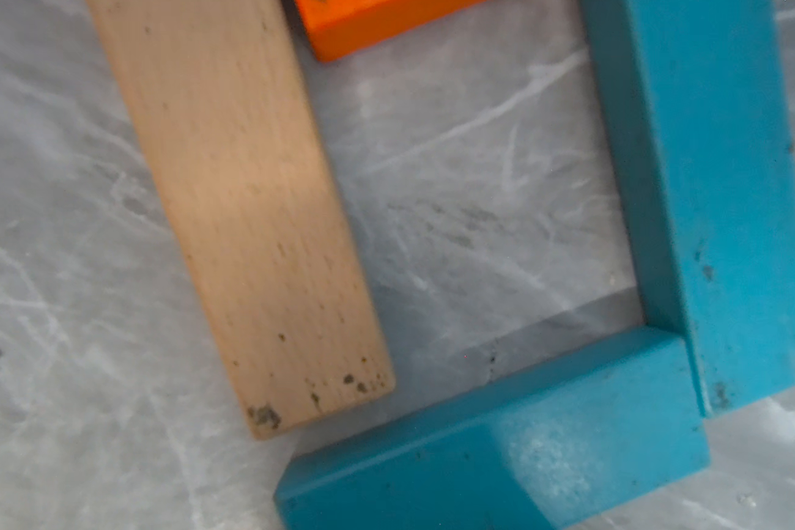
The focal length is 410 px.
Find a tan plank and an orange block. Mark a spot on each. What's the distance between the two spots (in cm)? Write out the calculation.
Tan plank: at (192, 27), depth ≈ 6.8 cm
Orange block: at (359, 2), depth ≈ 7.0 cm
Offset across the image ≈ 2.8 cm
Depth offset = 7.0 - 6.8 = 0.2 cm
Distance = √(offset across the image² + depth offset²) = √(2.8² + 0.2²) = 2.8 cm
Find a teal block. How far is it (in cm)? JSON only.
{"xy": [681, 30], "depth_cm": 7.7}
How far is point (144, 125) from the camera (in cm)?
7.0
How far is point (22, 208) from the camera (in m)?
0.083
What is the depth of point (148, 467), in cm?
9.3
